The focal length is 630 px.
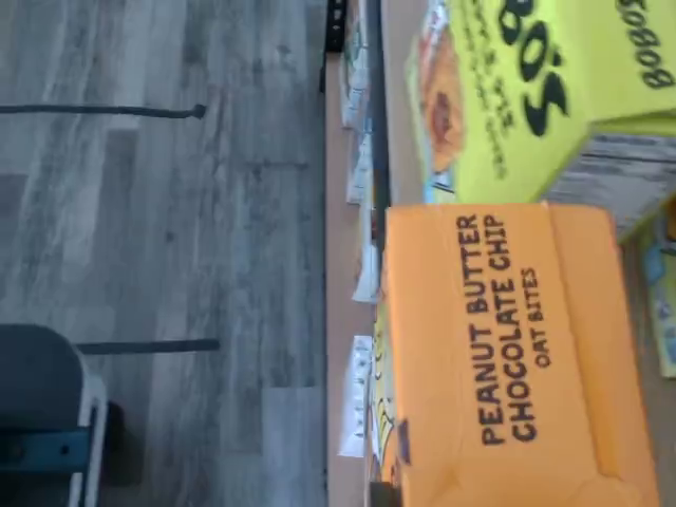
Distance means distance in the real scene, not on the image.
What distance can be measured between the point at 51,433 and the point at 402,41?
1.679ft

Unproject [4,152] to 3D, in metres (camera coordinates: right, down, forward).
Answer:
(-0.623, -0.204, 1.168)

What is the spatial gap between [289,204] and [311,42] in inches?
15.43

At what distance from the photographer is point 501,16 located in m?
0.228

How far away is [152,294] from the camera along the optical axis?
3.504 ft

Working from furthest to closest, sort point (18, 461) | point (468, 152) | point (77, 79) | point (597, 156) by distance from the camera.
point (77, 79) > point (18, 461) > point (468, 152) > point (597, 156)

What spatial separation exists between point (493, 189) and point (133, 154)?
106.0 cm

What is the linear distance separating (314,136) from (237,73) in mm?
215

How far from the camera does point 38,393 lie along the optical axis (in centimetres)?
65.9

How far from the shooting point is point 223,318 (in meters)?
1.056

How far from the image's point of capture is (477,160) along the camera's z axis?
254 millimetres

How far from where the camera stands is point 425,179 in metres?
0.327

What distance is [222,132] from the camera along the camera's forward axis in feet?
3.993

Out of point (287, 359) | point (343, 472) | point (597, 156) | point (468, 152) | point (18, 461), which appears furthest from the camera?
point (287, 359)

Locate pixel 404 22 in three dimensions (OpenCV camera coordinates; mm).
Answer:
(34, -147, 387)

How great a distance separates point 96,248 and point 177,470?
405 mm

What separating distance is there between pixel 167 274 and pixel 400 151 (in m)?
0.812

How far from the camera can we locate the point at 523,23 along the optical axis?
0.695ft

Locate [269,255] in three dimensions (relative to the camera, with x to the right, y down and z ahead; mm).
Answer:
(-135, -17, 1113)

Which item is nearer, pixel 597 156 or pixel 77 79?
pixel 597 156

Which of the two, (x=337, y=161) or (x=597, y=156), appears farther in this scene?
(x=337, y=161)

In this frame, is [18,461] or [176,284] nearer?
[18,461]

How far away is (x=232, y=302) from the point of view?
1.070m
